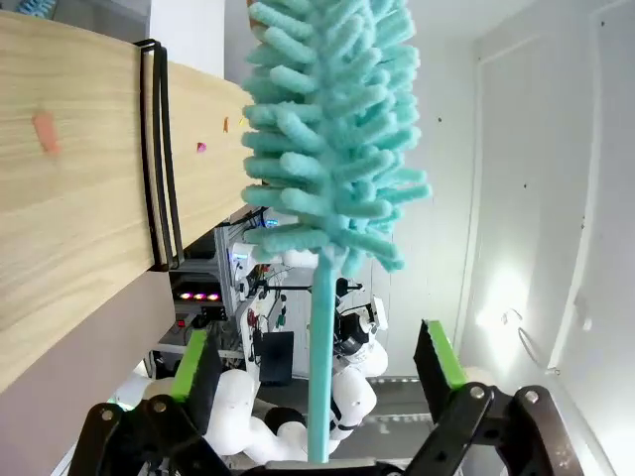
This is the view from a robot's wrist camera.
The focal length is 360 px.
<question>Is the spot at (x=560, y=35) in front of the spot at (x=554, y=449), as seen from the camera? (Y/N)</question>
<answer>N</answer>
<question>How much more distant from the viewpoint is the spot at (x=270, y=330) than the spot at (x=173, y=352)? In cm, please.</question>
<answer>42 centimetres</answer>
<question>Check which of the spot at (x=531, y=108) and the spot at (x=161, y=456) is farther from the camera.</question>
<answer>the spot at (x=531, y=108)</answer>
